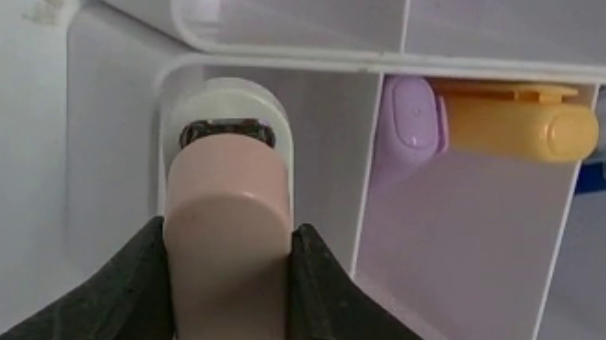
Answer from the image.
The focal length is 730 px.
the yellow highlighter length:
3.5 centimeters.
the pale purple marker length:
2.4 centimeters.
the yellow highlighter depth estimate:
16.9 centimeters.
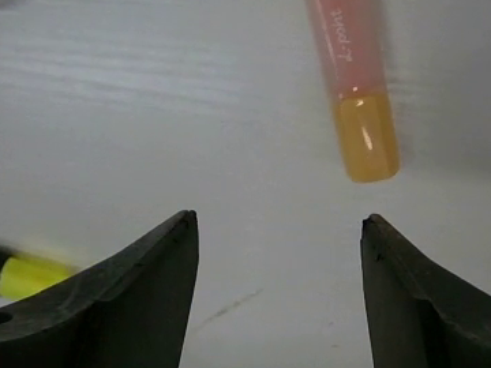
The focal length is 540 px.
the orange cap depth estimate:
21.5 centimeters.
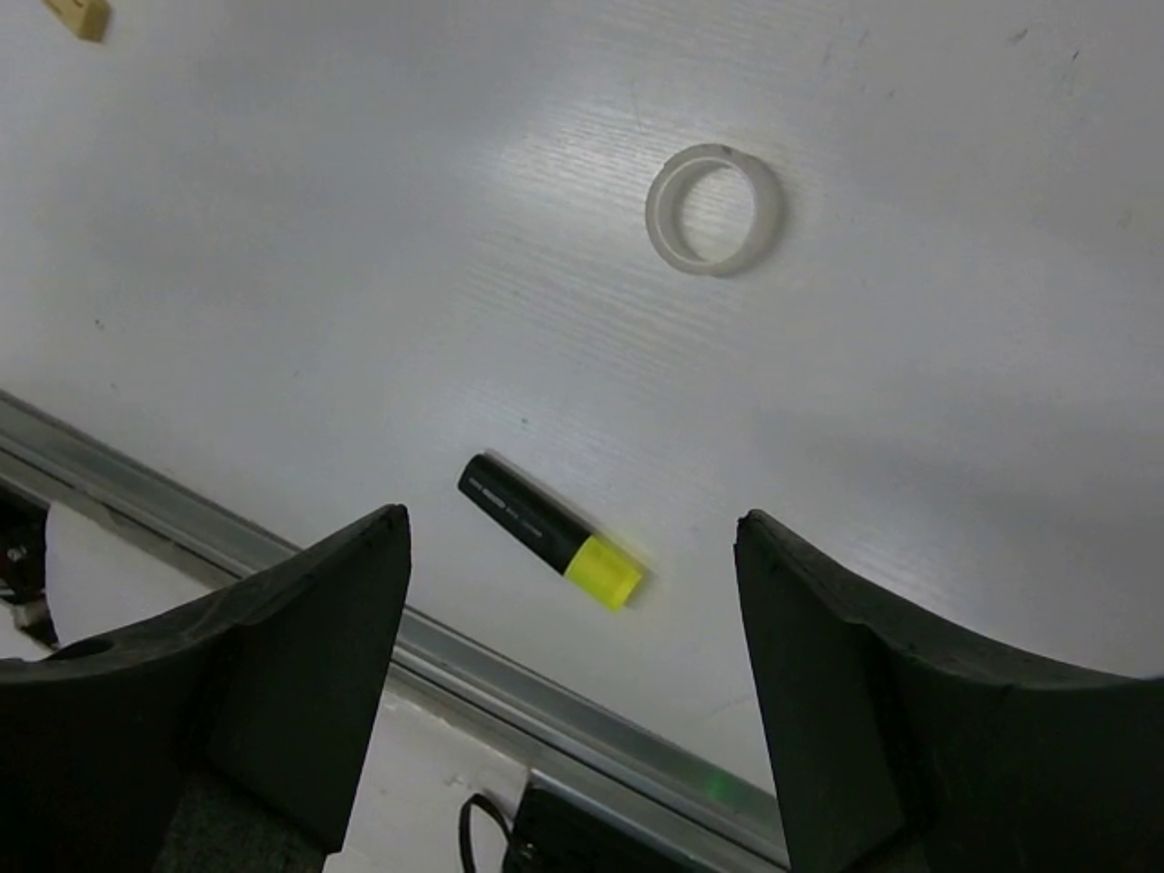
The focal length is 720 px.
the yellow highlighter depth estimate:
35.2 centimeters.
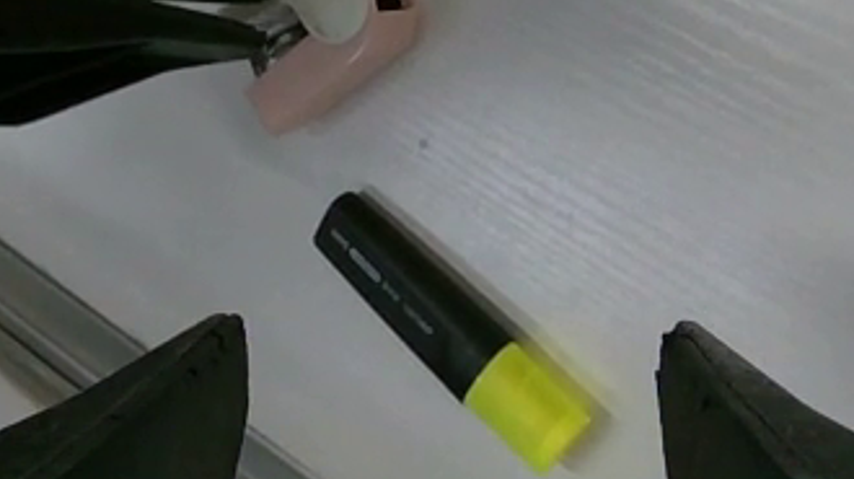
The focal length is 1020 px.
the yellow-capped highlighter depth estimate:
29.6 centimeters.
